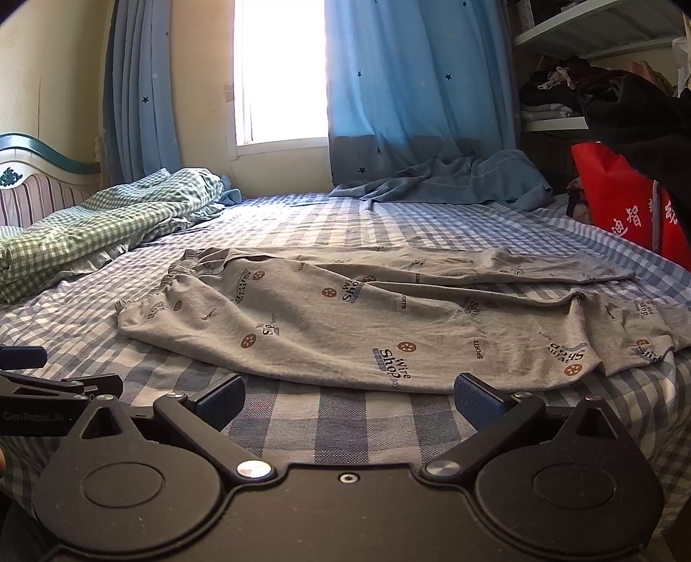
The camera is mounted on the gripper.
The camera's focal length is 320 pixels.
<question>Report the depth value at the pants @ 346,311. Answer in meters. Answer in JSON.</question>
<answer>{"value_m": 0.334}</answer>
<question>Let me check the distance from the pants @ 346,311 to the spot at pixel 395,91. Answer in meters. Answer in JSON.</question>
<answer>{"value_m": 1.412}</answer>
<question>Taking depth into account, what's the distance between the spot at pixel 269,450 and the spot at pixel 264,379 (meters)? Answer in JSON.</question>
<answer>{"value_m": 0.075}</answer>
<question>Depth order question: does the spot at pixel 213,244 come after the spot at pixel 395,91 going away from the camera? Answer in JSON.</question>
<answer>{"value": false}</answer>
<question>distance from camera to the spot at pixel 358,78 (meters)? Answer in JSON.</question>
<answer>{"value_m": 1.321}</answer>
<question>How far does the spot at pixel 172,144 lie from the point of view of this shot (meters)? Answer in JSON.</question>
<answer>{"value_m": 1.360}</answer>
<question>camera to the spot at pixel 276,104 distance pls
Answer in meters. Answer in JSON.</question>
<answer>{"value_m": 1.422}</answer>
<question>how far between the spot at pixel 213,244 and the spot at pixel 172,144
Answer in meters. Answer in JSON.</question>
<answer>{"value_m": 1.107}</answer>
